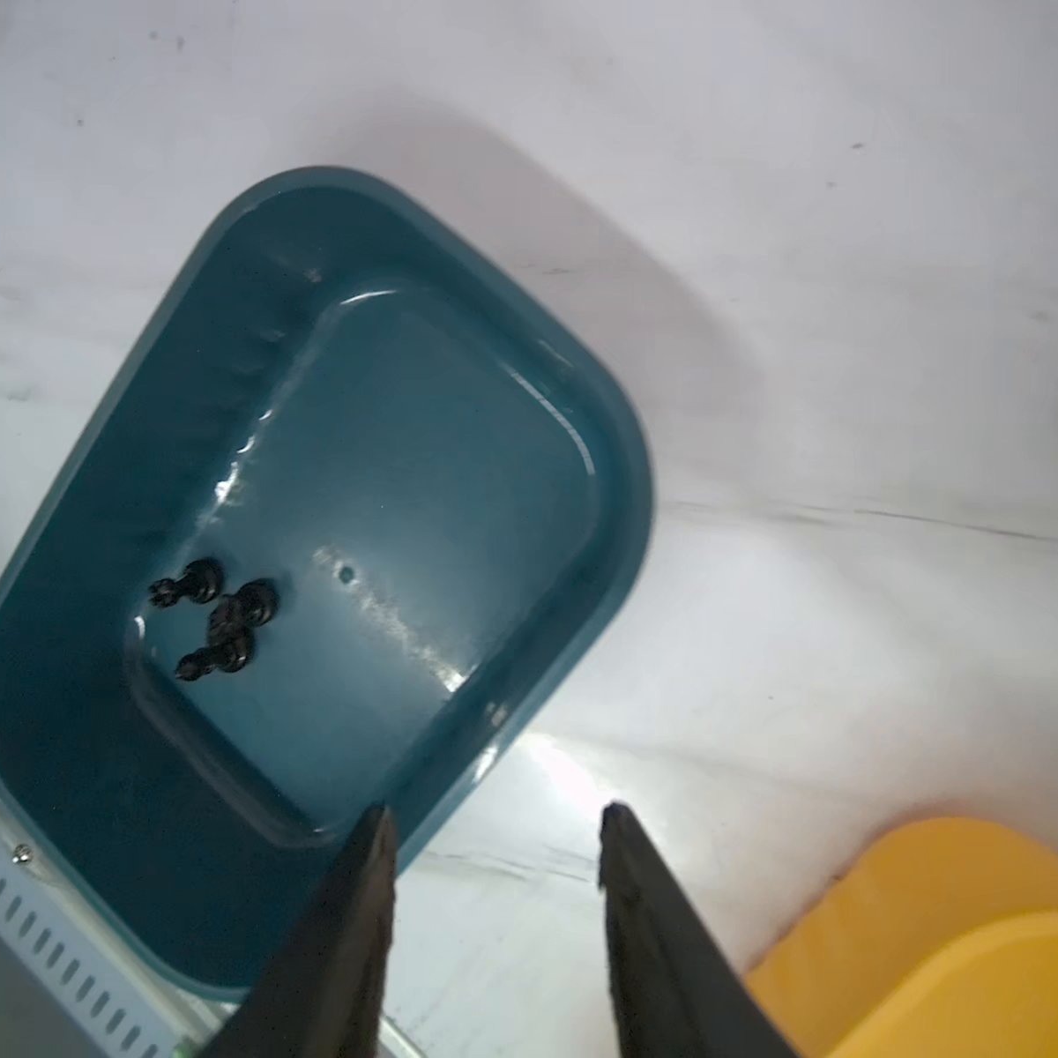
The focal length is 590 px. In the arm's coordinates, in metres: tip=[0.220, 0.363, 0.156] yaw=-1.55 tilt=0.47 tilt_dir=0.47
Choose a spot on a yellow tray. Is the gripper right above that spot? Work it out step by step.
Yellow tray: at (1041, 962)
Going straight down, the gripper lands at: (543, 676)
Gap right in the image ≈ 0.165 m
Gap up in the image ≈ -0.104 m
Image right, in the arm's axes = (cos(yaw), sin(yaw)) = (cos(-1.55), sin(-1.55)) = (0.021, -1.000)
Image up, in the arm's axes = (-sin(yaw), cos(yaw)) = (1.000, 0.021)
Move = gap right * image right + gap up * image up = 0.165 * (0.021, -1.000) + (-0.104) * (1.000, 0.021) = (-0.101, -0.167) m
Goal = tip + move = (0.220, 0.363) + (-0.101, -0.167) = (0.119, 0.196) m
Length of the move = sqrt((-0.101)^2 + (-0.167)^2) = 0.195 m
Lined up (within 0.02 m)? 0.195 >= 0.02, so no
